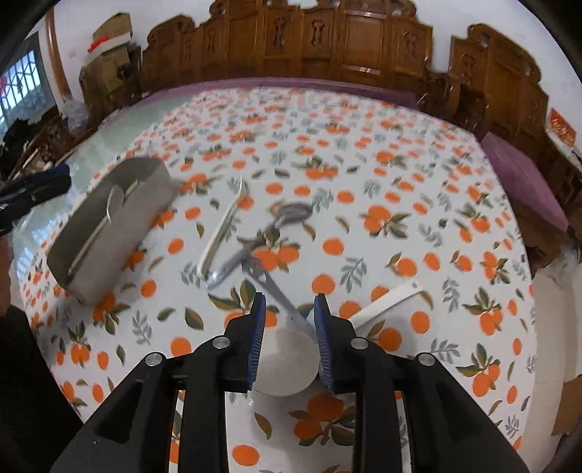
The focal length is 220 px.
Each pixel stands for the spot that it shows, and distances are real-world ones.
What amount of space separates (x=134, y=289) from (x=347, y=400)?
0.234m

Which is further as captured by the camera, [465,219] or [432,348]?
[465,219]

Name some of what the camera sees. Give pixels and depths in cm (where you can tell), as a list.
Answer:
- metal fork [276, 291]: 19.6 cm
- white plastic fork [222, 229]: 23.9 cm
- metal spoon [291, 213]: 24.7 cm
- white ladle-like spoon [287, 364]: 14.3 cm
- steel tray [146, 174]

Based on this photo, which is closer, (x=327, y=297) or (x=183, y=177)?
(x=327, y=297)

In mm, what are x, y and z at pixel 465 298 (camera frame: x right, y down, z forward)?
(183, 55, 176)

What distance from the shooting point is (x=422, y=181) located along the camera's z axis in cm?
27.8

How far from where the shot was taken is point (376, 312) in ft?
0.587

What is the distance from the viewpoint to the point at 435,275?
0.194 metres

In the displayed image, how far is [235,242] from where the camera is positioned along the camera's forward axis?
22.9 cm

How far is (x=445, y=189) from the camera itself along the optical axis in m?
0.268

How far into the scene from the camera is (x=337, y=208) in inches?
9.80

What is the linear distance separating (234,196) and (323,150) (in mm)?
157

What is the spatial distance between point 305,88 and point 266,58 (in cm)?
42.2

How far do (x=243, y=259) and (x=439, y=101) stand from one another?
794 mm

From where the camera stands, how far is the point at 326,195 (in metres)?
0.262

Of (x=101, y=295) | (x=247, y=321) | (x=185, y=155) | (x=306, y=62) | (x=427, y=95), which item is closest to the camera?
(x=247, y=321)

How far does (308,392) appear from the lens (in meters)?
0.145

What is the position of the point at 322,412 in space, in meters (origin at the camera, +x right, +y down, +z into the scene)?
(0.025, 0.127, 0.135)
